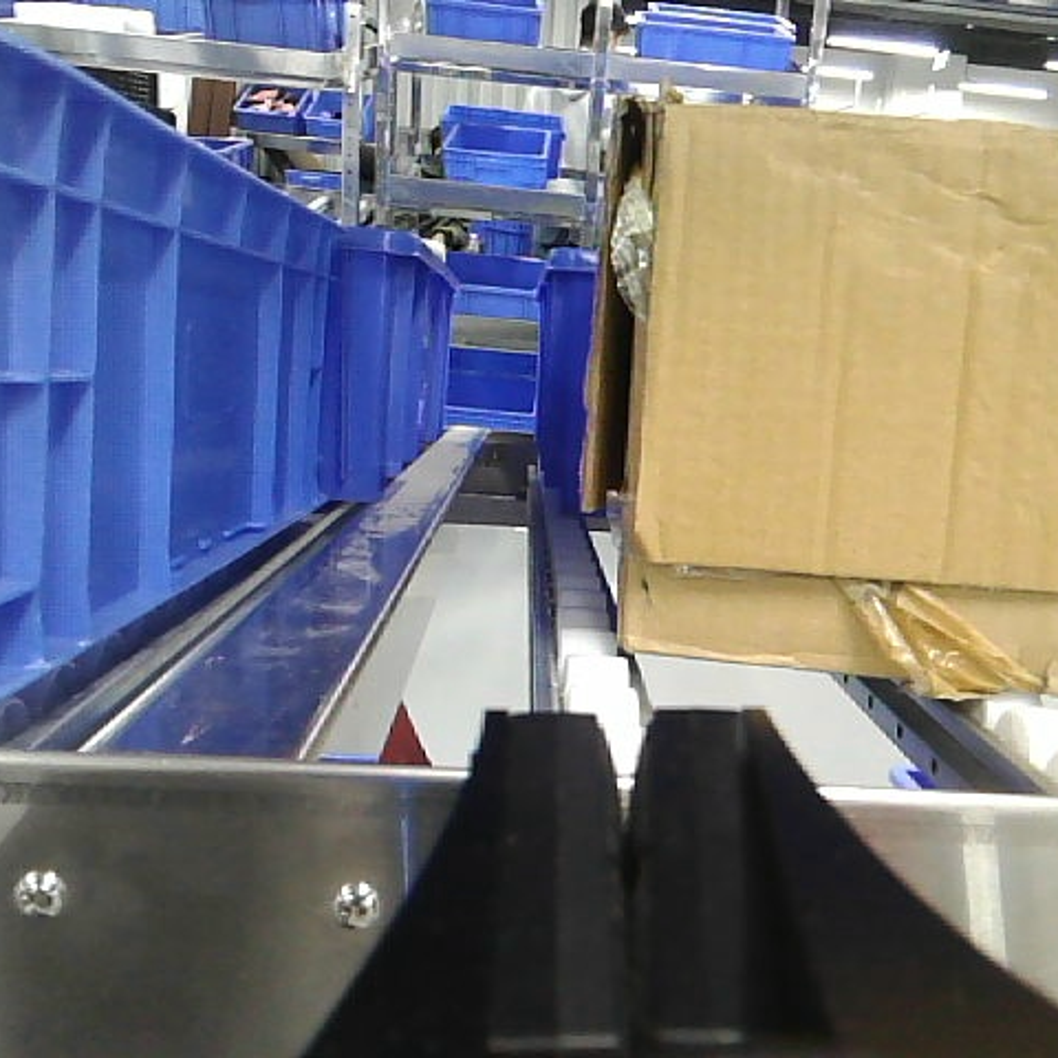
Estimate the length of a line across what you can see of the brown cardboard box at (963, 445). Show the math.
True span ~ 18.9 cm
Opposite edges: (952, 693), (979, 125)
Span in pixels = sqrt((979 - 952)**2 + (693 - 125)**2) = 569 px
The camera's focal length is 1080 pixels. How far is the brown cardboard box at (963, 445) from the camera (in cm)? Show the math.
Depth = focal length * true span / span in pixels = 1080 * 18.9 / 569 = 35.9 cm
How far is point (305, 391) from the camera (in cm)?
56.6
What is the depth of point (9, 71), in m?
0.248
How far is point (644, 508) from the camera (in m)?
0.367
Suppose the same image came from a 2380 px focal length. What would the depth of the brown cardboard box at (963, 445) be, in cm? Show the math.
Depth = focal length * true span / span in pixels = 2380 * 18.9 / 569 = 79.1 cm
